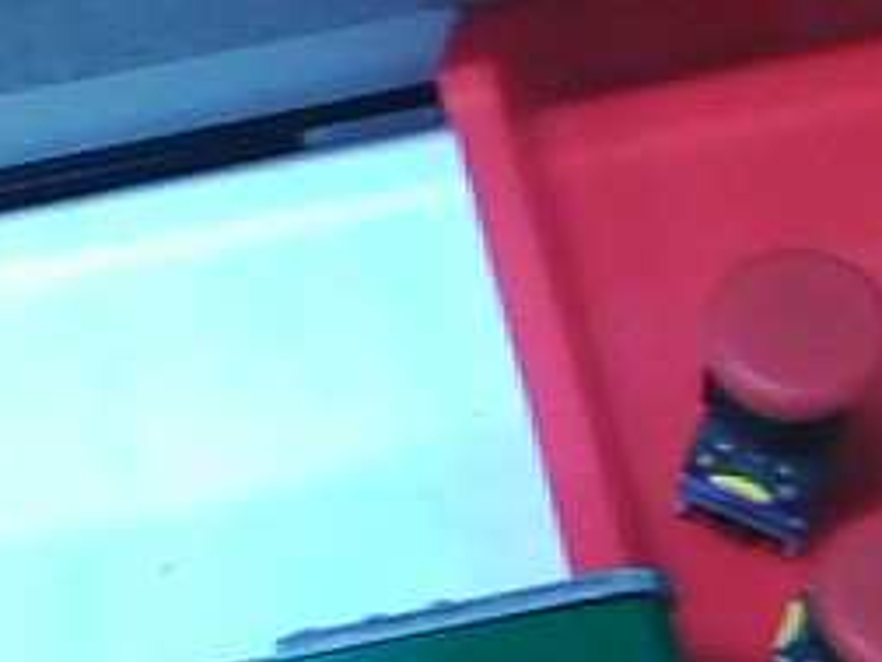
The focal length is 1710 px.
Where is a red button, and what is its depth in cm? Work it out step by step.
Location: (796, 320)
Edge pixels: (799, 250), (799, 418)
Size in the image = 418 − 250 = 168 px
Actual size ≈ 3.6 cm
Distance from the camera = focal length × actual size ÷ size in the image = 1710 × 3.6 ÷ 168 = 36.6 cm
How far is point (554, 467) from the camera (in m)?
0.397
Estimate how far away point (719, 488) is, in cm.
38.5
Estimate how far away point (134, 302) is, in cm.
46.6
